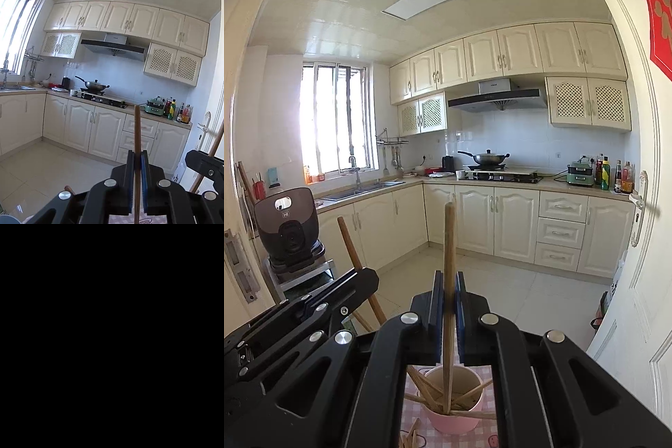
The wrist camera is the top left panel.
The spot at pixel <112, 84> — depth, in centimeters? Roughly 228.8 cm.
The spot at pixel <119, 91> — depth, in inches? Roughly 89.5 in.
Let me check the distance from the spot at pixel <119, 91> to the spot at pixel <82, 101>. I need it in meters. Roughly 0.671 m.
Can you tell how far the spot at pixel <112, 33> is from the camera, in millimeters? Roughly 1842 mm.
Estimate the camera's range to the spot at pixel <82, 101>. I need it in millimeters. Roughly 1865 mm.
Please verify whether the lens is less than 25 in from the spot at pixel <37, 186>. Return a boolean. False
